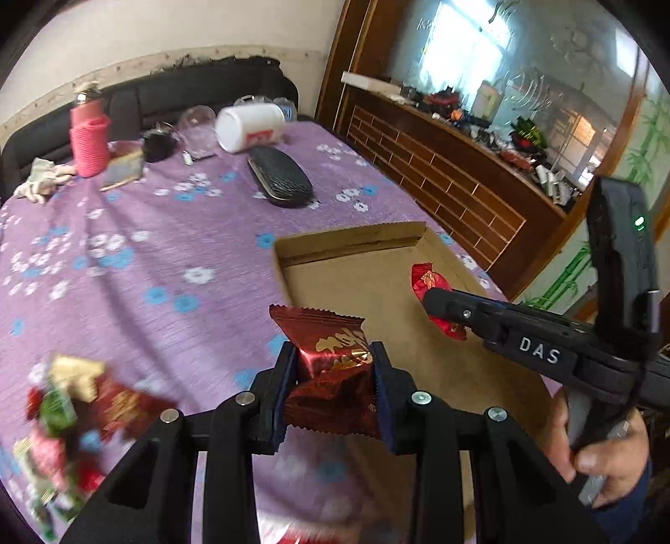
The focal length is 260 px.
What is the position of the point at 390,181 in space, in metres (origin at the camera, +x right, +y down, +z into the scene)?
(0.101, -0.178, 0.427)

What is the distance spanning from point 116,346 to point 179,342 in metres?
0.064

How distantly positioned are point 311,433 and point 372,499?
7.2 cm

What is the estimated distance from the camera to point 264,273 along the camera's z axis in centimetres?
25.1

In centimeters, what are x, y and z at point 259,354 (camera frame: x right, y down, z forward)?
(-6.0, 5.9, 19.7)

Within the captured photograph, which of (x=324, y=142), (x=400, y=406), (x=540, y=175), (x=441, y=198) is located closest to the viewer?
(x=400, y=406)

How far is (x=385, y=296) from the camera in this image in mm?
264

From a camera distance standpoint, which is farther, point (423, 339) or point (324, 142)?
point (324, 142)

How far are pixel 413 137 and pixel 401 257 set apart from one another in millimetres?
808

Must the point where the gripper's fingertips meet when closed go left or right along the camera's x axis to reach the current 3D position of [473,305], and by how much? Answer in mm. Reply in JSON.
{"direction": "right", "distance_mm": 83}

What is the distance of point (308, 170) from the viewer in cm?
39.8

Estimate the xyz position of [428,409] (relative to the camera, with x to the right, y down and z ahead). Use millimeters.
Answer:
(30, 40, 70)

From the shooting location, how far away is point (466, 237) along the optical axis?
0.850 m

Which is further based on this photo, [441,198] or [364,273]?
[441,198]

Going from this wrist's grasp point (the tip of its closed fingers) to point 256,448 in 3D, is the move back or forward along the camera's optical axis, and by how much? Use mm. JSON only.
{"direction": "back", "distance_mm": 66}

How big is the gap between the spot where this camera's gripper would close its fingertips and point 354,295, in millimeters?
128

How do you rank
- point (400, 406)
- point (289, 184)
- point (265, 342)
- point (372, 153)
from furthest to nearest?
point (372, 153) > point (289, 184) > point (265, 342) > point (400, 406)

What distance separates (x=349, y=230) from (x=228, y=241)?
0.435ft

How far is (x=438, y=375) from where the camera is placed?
0.216 meters

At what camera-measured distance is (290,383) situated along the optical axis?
0.093m

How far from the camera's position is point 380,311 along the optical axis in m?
0.248

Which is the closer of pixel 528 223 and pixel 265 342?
pixel 265 342

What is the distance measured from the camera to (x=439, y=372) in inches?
8.58

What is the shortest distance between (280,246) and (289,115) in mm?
1051

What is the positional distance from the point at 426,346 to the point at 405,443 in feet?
0.610

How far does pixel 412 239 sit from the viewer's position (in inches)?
12.82

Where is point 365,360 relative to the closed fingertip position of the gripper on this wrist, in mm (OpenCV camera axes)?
(14, -2, -27)
